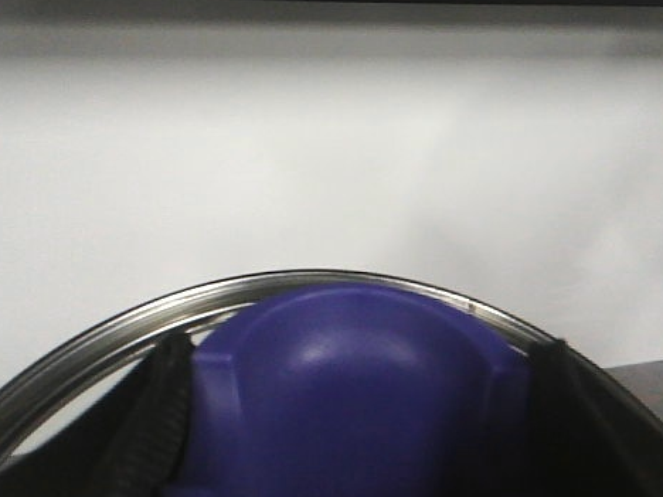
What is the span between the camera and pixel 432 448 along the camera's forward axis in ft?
0.382

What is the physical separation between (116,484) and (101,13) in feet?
1.024

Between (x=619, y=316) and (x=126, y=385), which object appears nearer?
(x=126, y=385)

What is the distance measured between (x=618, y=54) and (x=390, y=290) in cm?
36.5

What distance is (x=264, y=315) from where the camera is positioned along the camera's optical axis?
0.119 metres

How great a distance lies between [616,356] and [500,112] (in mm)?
254

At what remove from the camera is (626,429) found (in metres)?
0.085

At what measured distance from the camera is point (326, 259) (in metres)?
0.455

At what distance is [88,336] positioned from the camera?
17.7cm

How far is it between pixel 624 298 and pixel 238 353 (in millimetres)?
484

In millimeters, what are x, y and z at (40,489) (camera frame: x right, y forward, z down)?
(-28, 73, 23)

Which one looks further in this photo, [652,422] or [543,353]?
[543,353]

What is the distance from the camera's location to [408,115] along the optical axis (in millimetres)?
413

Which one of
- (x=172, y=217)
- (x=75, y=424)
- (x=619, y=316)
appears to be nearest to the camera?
(x=75, y=424)

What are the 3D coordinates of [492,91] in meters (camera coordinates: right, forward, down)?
(0.098, 0.417, -0.096)

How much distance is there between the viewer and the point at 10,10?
337 millimetres

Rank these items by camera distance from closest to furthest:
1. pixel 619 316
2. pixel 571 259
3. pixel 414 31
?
pixel 414 31 → pixel 571 259 → pixel 619 316

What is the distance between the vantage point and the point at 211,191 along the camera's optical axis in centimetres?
41.1

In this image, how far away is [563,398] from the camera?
0.099m

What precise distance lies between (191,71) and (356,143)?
104 mm

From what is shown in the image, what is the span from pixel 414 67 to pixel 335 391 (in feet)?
1.021

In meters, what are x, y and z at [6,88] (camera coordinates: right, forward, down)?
(-0.162, 0.356, -0.081)

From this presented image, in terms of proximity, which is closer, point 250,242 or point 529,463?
point 529,463
